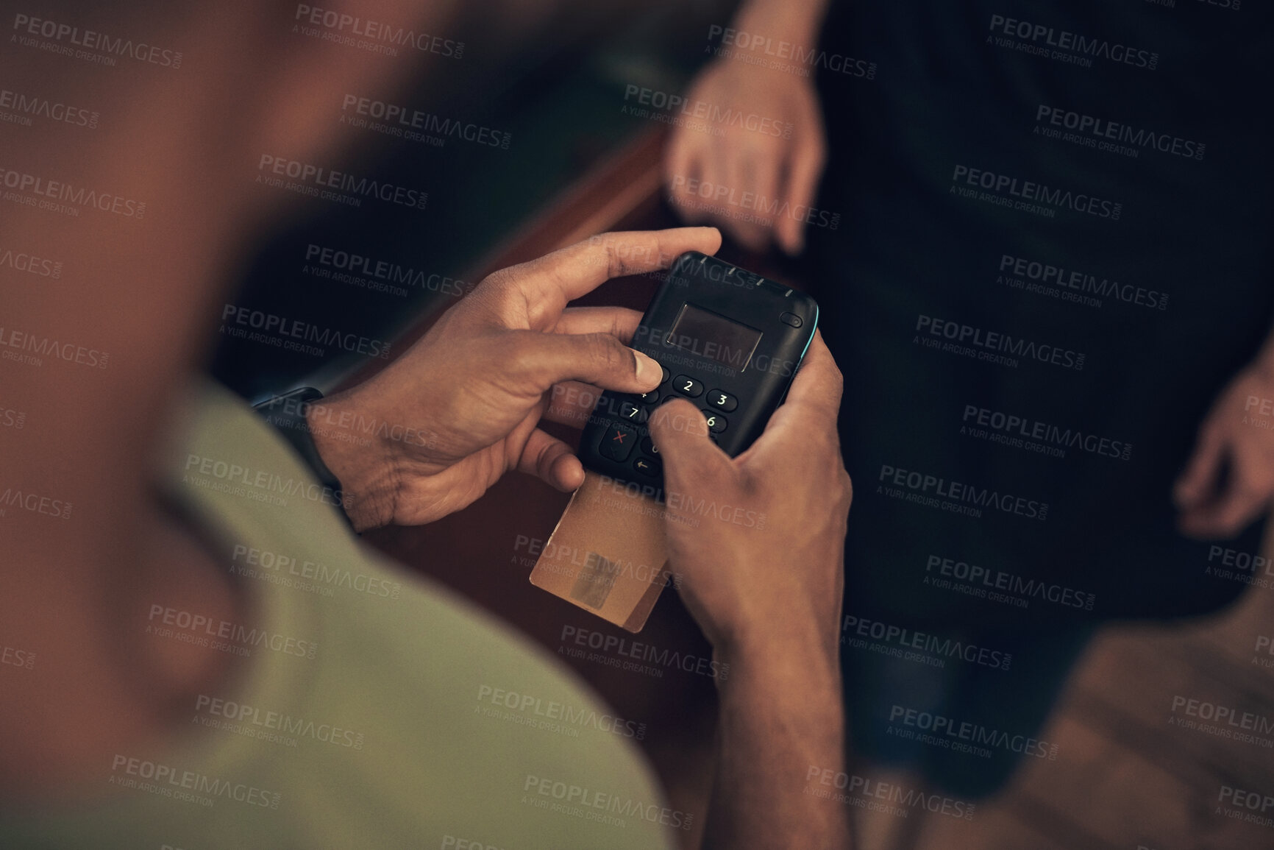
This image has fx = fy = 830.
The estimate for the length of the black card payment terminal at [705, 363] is 11.0 cm.
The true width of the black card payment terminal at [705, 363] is 6.8 cm.
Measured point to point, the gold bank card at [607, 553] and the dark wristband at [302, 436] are 14.6 cm apart.
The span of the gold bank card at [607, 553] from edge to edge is 5.4 cm.
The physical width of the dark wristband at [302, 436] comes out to 2.5 cm.
